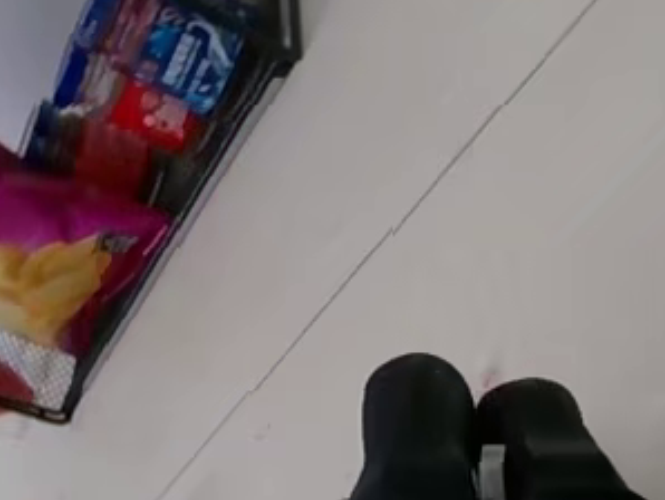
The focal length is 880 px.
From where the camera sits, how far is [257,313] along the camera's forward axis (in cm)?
33.9

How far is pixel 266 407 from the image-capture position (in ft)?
0.97

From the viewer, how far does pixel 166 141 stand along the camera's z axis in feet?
1.66

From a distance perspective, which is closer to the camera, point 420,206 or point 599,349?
point 599,349

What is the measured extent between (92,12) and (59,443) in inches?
11.22

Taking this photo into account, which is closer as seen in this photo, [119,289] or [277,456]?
[277,456]

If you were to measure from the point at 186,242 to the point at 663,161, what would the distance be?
337 mm

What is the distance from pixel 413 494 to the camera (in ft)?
0.23

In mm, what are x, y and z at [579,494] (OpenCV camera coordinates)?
(20, 20, 70)

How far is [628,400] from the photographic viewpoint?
149mm

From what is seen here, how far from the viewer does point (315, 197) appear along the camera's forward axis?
33.4cm

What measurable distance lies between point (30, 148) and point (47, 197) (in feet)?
0.22

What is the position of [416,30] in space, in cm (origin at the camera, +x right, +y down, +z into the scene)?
(2.9, -7.4, 31.0)

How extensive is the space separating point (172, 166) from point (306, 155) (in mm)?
199

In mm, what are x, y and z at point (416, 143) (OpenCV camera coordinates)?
(26, -32, 273)

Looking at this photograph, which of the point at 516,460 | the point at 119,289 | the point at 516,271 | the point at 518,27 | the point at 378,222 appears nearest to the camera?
the point at 516,460

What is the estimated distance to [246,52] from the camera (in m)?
0.44

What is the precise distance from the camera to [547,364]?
0.570 feet

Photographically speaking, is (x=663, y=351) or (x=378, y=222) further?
(x=378, y=222)

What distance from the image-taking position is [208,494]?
313 millimetres

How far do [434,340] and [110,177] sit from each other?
0.38 meters

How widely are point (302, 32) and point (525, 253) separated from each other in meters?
0.26

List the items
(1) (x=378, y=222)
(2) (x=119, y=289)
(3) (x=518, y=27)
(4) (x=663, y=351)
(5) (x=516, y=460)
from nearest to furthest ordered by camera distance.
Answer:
(5) (x=516, y=460)
(4) (x=663, y=351)
(3) (x=518, y=27)
(1) (x=378, y=222)
(2) (x=119, y=289)
